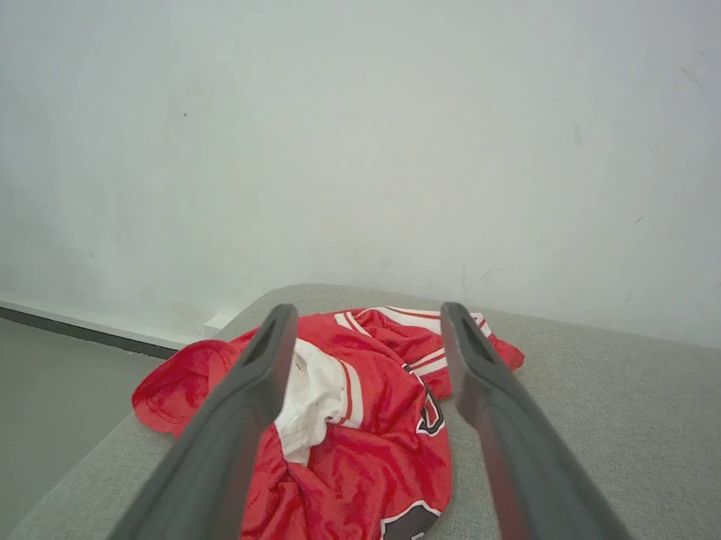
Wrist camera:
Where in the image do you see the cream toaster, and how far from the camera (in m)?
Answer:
I can't spot any cream toaster.
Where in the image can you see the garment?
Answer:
(369, 421)
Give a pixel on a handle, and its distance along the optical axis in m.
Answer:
The camera can't see the handle from here.
